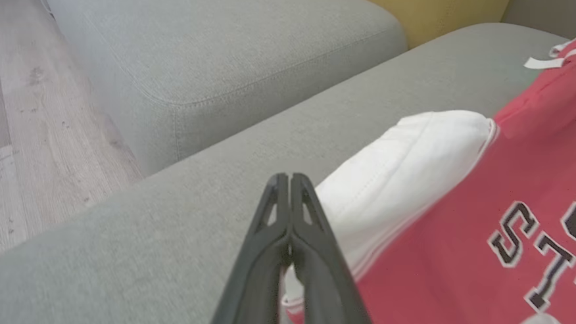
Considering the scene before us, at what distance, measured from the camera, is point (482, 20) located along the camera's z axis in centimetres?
73.1

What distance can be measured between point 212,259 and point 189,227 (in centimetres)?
3.7

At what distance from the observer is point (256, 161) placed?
1.014 ft

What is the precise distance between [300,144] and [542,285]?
218 millimetres

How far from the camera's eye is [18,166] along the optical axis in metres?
0.826

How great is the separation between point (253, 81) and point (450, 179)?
14.99 inches

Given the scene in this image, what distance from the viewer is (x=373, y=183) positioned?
13.5cm

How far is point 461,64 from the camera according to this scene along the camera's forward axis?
1.409 ft

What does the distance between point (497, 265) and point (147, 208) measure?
0.893 feet

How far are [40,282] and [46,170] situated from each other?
74.4 centimetres

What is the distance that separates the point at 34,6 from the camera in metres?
1.606

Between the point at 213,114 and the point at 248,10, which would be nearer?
the point at 213,114

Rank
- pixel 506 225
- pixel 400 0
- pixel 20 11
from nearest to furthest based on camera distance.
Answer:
pixel 506 225 < pixel 400 0 < pixel 20 11

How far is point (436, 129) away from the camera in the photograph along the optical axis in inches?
6.20

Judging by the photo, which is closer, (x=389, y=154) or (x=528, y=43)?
(x=389, y=154)

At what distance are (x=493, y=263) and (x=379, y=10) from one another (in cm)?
58.1

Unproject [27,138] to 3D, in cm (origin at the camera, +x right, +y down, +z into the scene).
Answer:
(-74.6, -6.6, 89.9)

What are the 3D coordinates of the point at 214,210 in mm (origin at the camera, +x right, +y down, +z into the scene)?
(-60, 40, 264)

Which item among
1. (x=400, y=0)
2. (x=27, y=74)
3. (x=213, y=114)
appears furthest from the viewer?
(x=27, y=74)

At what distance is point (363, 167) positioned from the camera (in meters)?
0.142

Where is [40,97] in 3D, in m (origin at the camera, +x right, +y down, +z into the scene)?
(-0.823, -0.215, 1.042)

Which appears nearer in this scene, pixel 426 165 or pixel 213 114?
pixel 426 165

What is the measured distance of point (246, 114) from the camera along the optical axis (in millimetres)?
480
